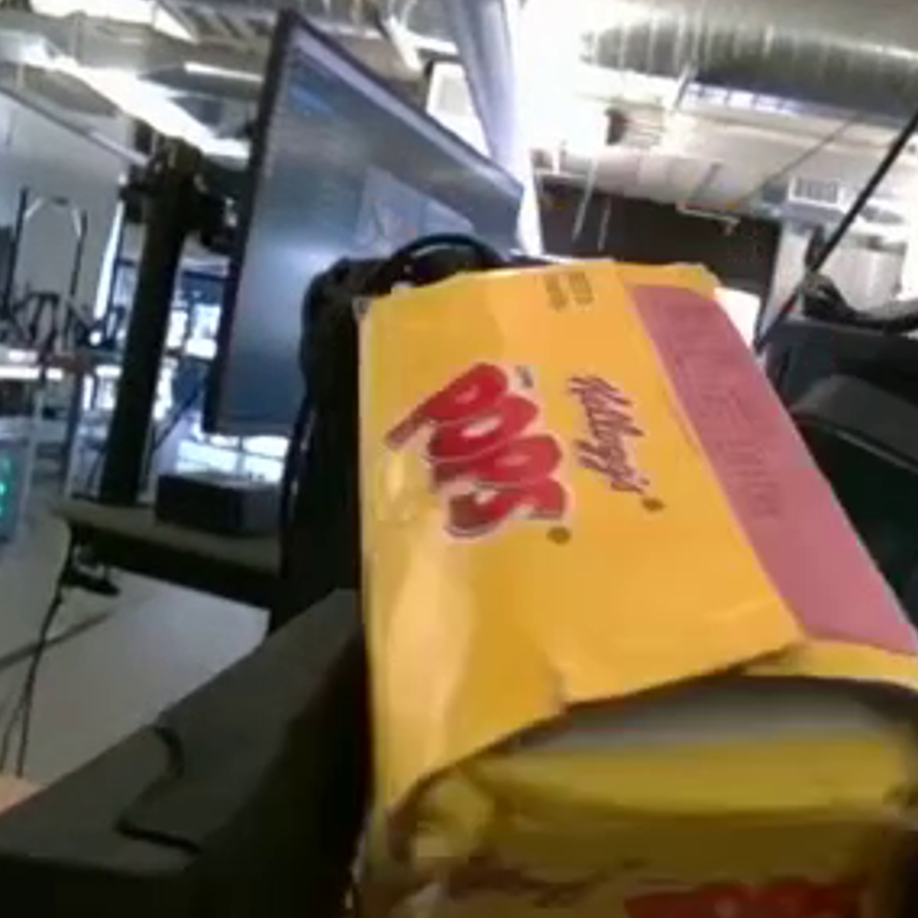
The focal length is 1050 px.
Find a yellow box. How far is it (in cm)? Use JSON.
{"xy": [673, 735], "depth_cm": 7.2}
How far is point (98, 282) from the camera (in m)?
5.072
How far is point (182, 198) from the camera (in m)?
1.265
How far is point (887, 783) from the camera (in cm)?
7.1
